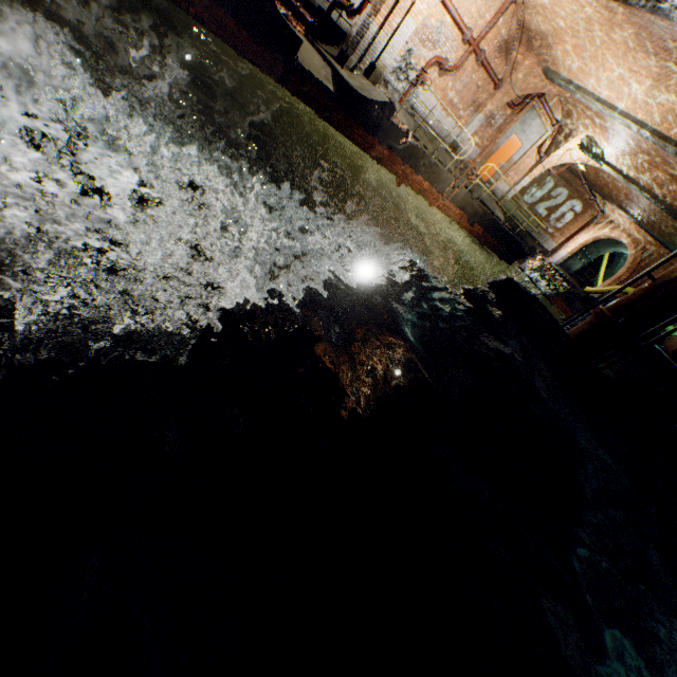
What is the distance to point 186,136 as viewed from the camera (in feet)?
30.5

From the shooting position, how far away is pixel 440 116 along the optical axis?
44.4ft

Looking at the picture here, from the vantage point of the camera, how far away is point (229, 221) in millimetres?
10375

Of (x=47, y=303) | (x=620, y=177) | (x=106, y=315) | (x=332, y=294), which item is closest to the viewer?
(x=332, y=294)

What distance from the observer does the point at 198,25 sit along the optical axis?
7.64 m

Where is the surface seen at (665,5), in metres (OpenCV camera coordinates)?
(5.66, -5.75, 5.86)

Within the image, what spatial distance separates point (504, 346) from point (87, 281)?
25.4 ft

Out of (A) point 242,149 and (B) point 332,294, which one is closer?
(B) point 332,294

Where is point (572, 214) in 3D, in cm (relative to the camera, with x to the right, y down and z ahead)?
(1666, -884, 2406)

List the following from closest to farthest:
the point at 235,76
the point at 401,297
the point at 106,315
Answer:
the point at 401,297 → the point at 106,315 → the point at 235,76

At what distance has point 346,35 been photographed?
12.7m

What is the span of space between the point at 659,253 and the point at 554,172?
8.66 m

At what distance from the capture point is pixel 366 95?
10062mm

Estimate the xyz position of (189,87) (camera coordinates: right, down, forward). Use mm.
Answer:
(-3715, -6280, 8461)

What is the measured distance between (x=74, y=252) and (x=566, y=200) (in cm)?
2926

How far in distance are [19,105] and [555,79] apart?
15.7 meters

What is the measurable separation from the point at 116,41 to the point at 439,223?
12.2 m

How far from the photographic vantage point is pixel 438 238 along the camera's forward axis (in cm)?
1589

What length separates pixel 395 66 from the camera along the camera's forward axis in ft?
38.0

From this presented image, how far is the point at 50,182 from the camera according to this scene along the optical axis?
2164 millimetres

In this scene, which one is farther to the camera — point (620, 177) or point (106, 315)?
point (620, 177)

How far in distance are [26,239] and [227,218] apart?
501cm

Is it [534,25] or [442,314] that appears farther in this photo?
[534,25]
